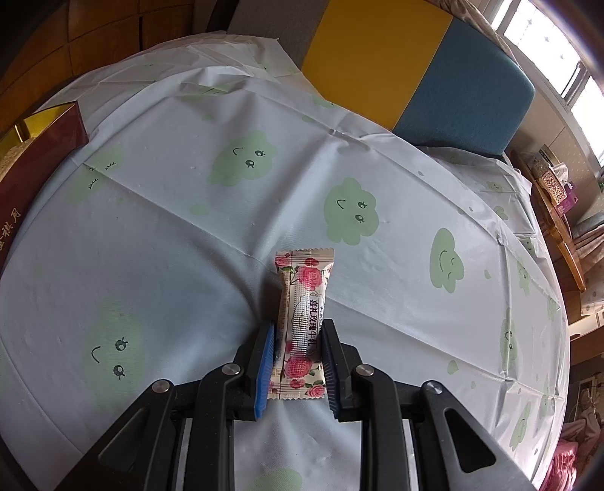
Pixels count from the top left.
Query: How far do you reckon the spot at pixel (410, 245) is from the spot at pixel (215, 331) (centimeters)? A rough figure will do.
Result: 15 cm.
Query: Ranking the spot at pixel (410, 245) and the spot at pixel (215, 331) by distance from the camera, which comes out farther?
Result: The spot at pixel (410, 245).
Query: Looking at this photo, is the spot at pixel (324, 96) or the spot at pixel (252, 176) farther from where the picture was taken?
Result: The spot at pixel (324, 96).
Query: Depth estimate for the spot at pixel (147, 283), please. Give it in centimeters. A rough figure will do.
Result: 11 cm.
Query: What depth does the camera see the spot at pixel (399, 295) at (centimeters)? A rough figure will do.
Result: 15 cm.
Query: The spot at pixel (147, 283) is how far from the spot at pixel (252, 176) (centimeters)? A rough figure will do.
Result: 11 cm.
